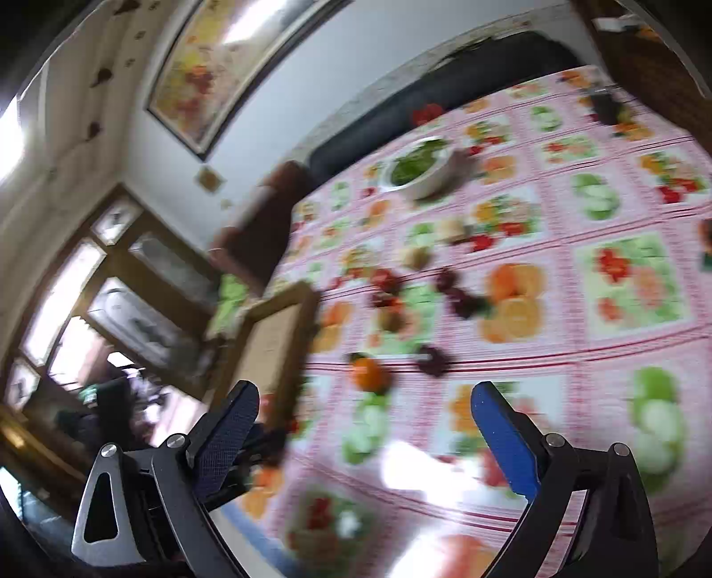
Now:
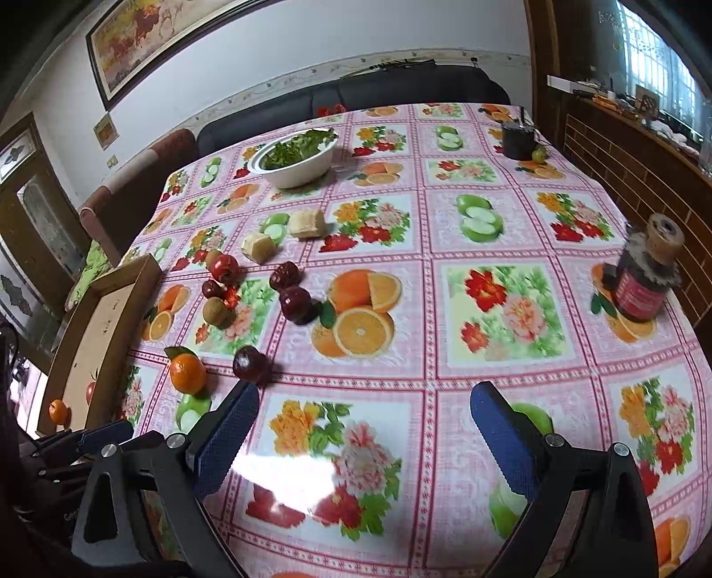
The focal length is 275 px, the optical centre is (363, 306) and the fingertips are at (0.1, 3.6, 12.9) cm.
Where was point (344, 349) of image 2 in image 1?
[506, 335]
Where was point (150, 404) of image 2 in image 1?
[328, 406]
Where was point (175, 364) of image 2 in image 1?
[359, 368]
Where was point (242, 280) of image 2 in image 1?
[404, 288]
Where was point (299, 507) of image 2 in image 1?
[466, 476]
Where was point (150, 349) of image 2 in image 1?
[321, 359]
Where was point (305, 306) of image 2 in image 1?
[469, 303]
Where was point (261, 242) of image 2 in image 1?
[417, 252]
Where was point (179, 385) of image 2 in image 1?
[365, 385]
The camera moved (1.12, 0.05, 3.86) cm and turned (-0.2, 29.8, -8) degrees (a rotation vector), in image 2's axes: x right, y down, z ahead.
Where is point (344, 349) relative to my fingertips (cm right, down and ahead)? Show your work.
Match in image 1: (506, 335)
Lens distortion: too large to triangulate
Depth by eye ≈ 19.8 cm
Right of the camera = (x − centre x) × depth / focal length = (344 − 363) × 19.8 / 275 = -1.4 cm
Down from the camera = (y − centre y) × depth / focal length = (349 − 306) × 19.8 / 275 = 3.1 cm
Offset = (right, down, depth) − fingertips = (-1.4, 3.1, 19.8) − (0.1, 3.6, 12.9) = (-1.5, -0.5, 6.9) cm
Between the fingers? no
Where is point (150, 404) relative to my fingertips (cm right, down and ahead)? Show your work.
Match in image 1: (328, 406)
Lens distortion: too large to triangulate
Depth by eye ≈ 19.3 cm
Right of the camera ≈ -20.6 cm
Down from the camera ≈ 9.5 cm
Offset = (right, down, depth) − fingertips = (-20.6, 9.5, 19.3) − (0.1, 3.6, 12.9) = (-20.7, 5.9, 6.4) cm
Between the fingers? no
